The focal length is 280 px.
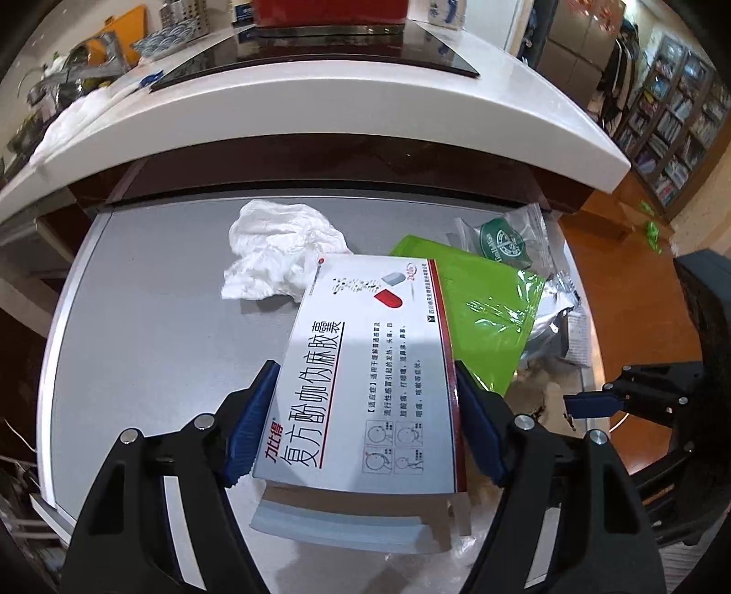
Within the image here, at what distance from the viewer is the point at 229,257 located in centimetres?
20.8

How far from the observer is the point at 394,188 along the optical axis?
0.24 meters

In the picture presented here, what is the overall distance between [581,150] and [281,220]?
0.24 metres

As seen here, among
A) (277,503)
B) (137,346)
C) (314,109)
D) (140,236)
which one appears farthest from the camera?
(140,236)

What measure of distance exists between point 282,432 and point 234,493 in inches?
4.22

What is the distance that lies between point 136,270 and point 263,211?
0.15 meters

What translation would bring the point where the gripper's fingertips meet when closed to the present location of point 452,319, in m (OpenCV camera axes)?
(0.054, -0.022, 0.029)

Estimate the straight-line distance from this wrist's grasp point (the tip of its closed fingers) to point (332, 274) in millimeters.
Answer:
50

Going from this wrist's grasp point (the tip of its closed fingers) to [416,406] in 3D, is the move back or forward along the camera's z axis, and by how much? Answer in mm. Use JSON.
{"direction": "back", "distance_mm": 39}

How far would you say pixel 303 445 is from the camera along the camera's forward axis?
0.266ft

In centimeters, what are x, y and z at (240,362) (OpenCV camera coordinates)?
(-8.2, 4.3, 17.2)

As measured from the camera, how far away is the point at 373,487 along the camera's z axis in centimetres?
7.3

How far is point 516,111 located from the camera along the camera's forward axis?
13.6 cm

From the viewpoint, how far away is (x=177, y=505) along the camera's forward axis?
0.395ft

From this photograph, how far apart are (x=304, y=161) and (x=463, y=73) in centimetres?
14.9

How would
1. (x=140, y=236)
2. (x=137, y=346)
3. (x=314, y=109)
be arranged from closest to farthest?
(x=314, y=109), (x=137, y=346), (x=140, y=236)

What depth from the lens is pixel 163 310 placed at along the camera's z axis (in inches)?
7.22

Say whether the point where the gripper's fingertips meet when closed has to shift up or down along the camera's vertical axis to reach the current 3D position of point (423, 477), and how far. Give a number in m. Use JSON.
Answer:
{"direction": "down", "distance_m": 0.022}

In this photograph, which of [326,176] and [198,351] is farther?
[326,176]

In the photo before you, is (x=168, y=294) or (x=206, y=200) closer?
(x=168, y=294)

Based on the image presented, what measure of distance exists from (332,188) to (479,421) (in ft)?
0.75

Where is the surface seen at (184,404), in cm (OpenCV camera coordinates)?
(-12.2, 7.3, 15.5)

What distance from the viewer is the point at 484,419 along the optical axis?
7.5cm

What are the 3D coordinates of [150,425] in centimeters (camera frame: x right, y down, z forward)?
(-15.2, 9.2, 14.3)

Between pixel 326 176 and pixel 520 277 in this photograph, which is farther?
pixel 326 176

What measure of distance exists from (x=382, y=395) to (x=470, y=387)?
3.2cm

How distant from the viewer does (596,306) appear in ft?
3.68
